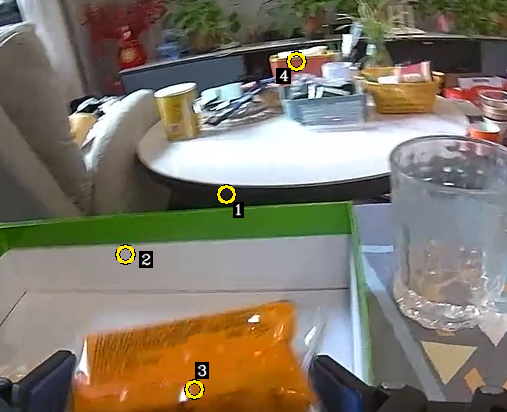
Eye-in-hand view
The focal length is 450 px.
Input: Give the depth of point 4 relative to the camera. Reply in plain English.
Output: It's about 1215 mm away.
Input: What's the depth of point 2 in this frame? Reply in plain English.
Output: The camera is 321 mm from point 2.
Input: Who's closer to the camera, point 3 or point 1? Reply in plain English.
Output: Point 3 is closest.
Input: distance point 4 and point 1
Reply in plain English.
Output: Roughly 618 mm in a straight line.
